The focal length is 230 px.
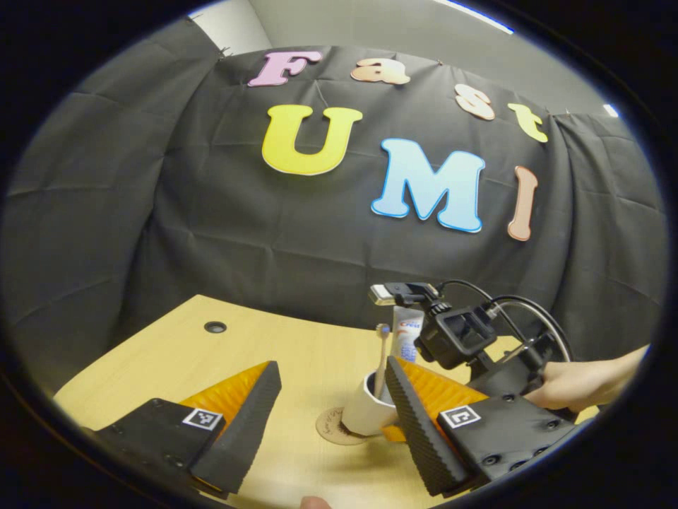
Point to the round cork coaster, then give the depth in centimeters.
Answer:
[328,428], 26.6 centimeters

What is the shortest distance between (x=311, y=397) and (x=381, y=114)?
41.73 inches

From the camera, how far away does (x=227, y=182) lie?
75.0 cm

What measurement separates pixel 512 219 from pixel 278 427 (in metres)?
1.08

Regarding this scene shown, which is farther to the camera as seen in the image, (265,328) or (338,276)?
(338,276)

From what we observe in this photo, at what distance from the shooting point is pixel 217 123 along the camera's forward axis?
2.321 feet

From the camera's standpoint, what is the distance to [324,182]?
77.3cm

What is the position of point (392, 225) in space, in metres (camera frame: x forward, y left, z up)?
(0.783, -0.190, 0.119)

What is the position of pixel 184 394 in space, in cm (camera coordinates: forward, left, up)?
(24.6, 26.4, -27.0)

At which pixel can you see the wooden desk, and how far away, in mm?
[277, 346], 512 mm

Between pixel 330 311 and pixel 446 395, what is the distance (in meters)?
0.74

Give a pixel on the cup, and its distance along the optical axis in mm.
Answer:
(364,412), 247 mm

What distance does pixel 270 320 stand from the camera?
649 mm

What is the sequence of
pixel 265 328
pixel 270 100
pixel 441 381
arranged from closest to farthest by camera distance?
1. pixel 441 381
2. pixel 265 328
3. pixel 270 100

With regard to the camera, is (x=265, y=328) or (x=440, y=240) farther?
(x=440, y=240)

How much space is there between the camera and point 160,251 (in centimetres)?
75.9

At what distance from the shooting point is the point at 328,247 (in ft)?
2.60

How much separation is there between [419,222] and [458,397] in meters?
0.76

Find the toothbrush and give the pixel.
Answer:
[381,357]

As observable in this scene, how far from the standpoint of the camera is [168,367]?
29.5 centimetres

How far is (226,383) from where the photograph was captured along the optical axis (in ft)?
0.32
